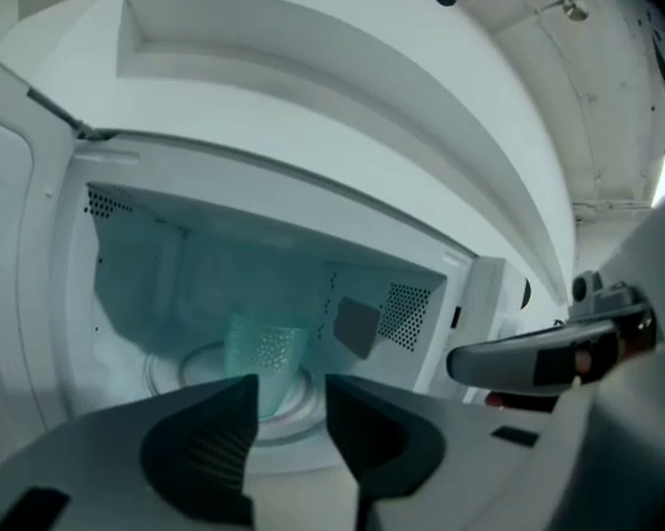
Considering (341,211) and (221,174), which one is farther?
(341,211)

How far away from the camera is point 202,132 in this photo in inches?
11.65

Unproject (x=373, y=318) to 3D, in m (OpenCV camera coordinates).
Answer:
(0.053, 0.066, 0.243)

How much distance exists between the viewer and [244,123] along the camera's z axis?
1.087ft

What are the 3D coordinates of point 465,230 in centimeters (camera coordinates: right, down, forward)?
(47.6, -12.7, 65.7)

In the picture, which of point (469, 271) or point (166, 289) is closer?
point (469, 271)

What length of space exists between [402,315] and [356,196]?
139mm

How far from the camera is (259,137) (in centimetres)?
34.7

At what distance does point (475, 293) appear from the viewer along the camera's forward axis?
0.593 feet

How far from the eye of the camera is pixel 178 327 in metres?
0.25

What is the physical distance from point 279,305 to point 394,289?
218 millimetres

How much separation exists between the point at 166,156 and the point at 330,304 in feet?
1.02

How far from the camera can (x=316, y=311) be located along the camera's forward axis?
0.38 meters

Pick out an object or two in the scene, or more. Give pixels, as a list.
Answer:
- glass turntable (176, 372)
- cup (263, 348)

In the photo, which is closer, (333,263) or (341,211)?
(341,211)

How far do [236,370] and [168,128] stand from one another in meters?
0.45

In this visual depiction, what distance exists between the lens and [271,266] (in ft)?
1.13

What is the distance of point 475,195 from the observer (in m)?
0.69
